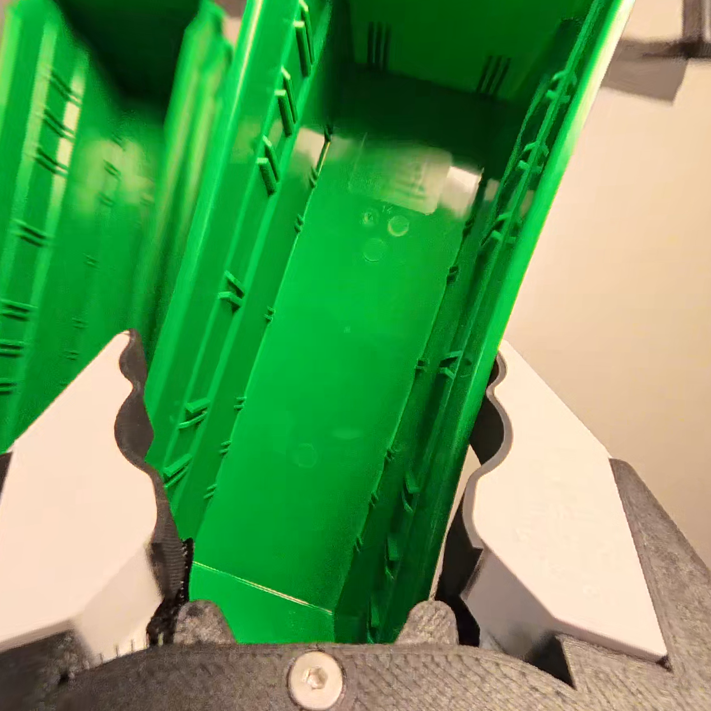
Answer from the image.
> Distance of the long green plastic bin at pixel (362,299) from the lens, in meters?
I'd estimate 0.227 meters.
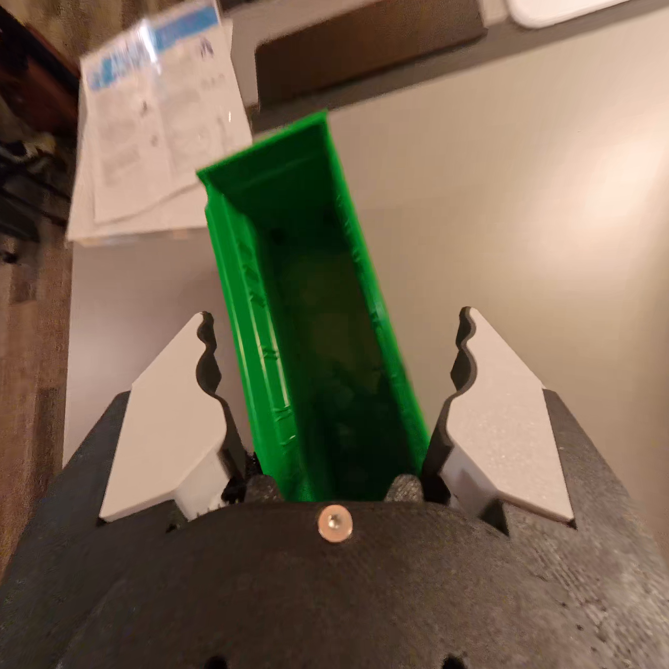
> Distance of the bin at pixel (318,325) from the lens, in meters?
I'd estimate 0.280 meters.
